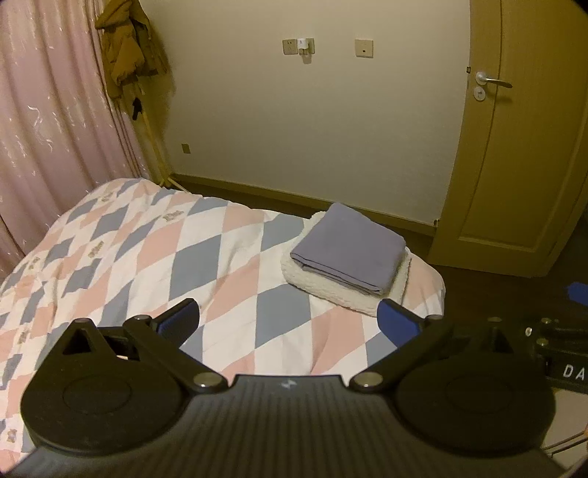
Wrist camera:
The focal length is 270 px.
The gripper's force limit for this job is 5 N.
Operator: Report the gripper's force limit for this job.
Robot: The gripper's force limit is 5 N.
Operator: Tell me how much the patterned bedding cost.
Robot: Can't tell from the photo.
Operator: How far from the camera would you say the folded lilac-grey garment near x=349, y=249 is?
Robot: Approximately 0.59 m
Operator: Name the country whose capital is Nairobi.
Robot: Kenya.
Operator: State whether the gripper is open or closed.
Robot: It is open.
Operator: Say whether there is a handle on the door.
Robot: Yes, the door has a handle.
